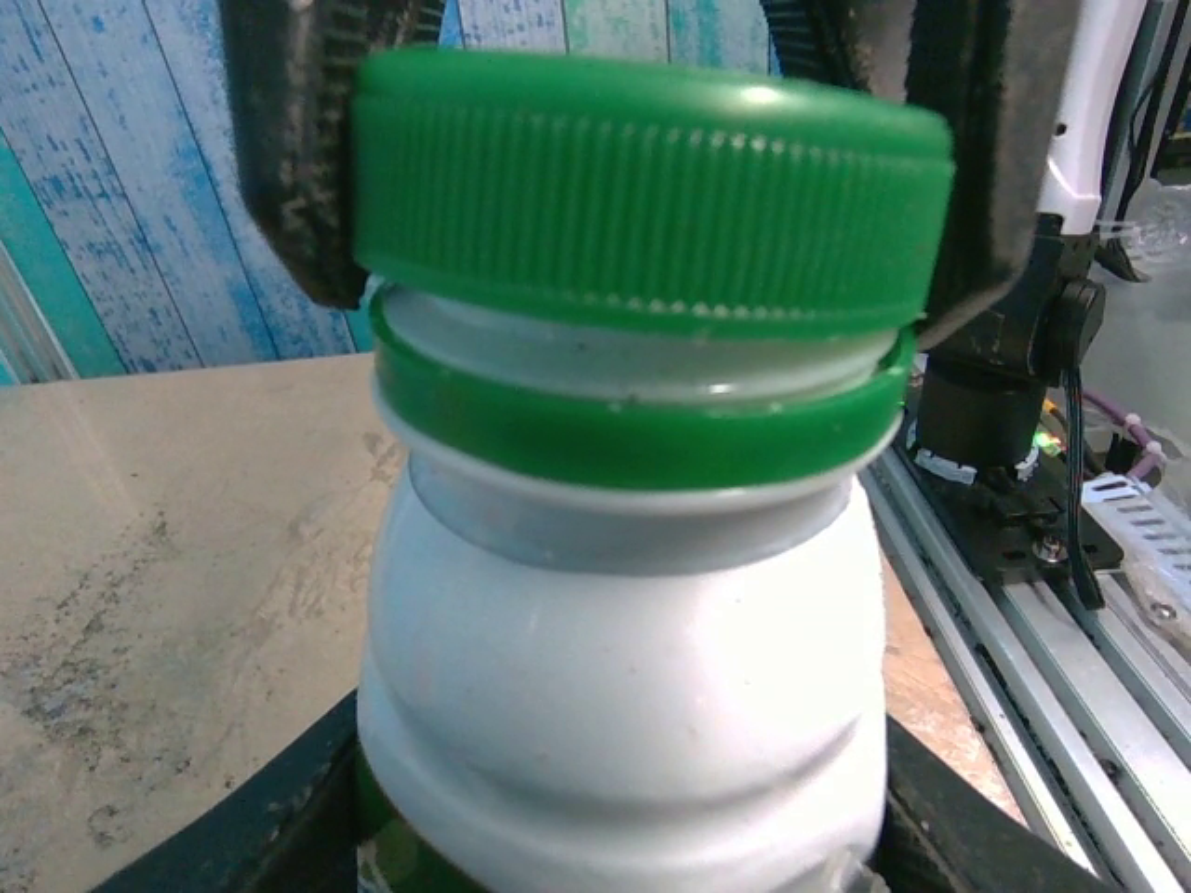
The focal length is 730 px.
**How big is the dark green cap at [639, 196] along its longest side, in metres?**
0.039 m, roughly.

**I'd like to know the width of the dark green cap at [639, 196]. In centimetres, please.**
About 1.4 cm.

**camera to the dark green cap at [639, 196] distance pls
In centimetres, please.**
4.0 cm.

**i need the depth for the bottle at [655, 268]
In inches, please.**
It's roughly 1.6 in from the lens.

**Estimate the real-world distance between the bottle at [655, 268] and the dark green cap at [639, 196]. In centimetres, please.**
approx 0.4 cm

